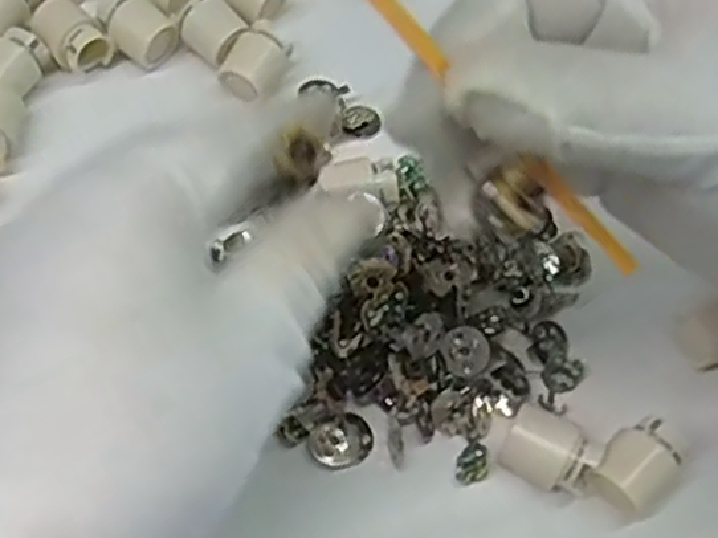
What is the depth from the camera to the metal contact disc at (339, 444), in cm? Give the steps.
Edges: (311, 457), (371, 428)
True size parallel to the image plane: about 2.0 cm
Apparent size = sqrt((371 - 311)^2 + (457 - 428)^2) = 67 px
Focal length: about 880 px
Distance = focal length * true size / apparent size = 880 * 2.0 / 67 = 26.3 cm
